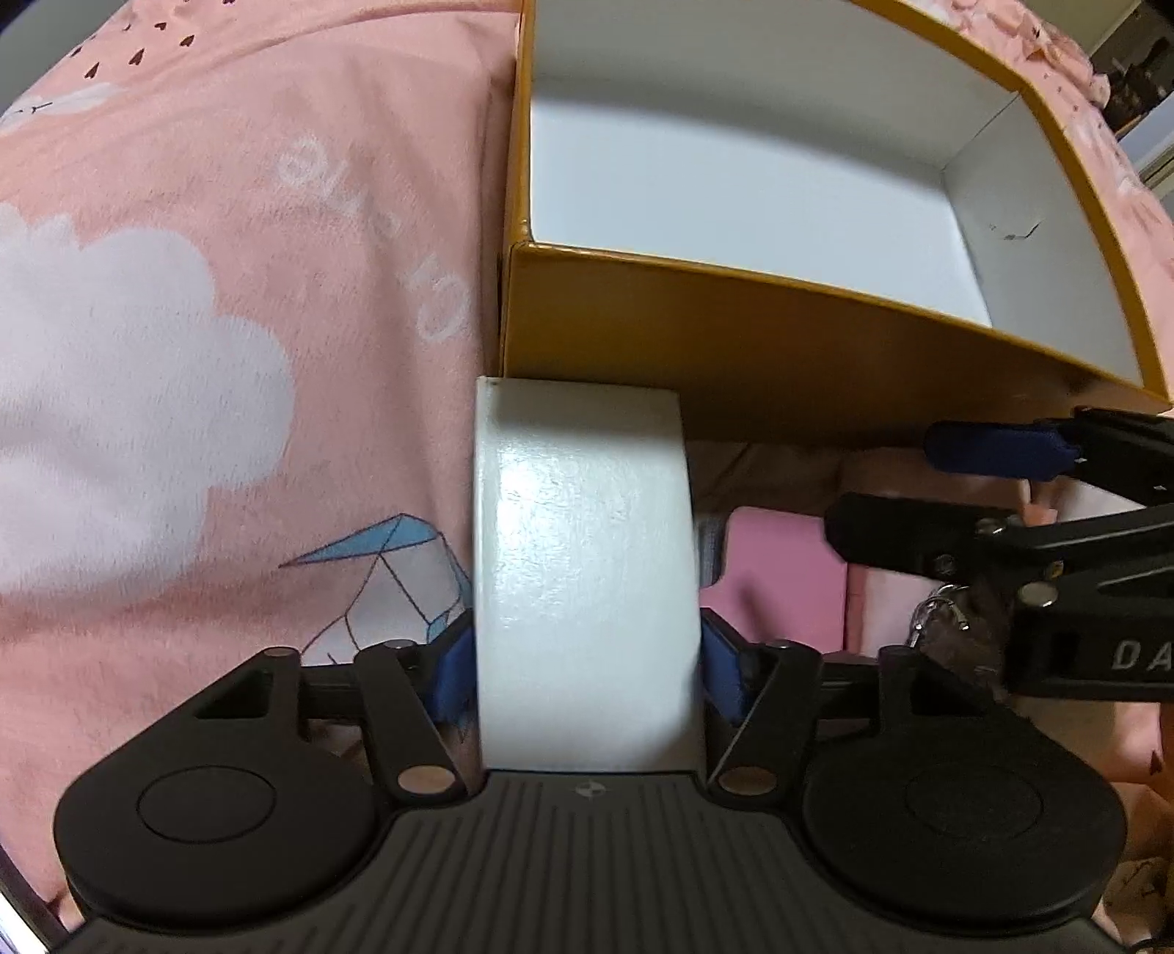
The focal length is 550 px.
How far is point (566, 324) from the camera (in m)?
0.105
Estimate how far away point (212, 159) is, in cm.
10.2
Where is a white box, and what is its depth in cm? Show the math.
Position in the image: (580, 566)
Endpoints: (474, 576), (696, 575)
Size in pixels = sqrt((696 - 474)**2 + (576 - 575)**2) = 222 px
Physical size ~ 5.3 cm
Distance = focal length * physical size / size in pixels = 550 * 5.3 / 222 = 13.1 cm
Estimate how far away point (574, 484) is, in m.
0.132
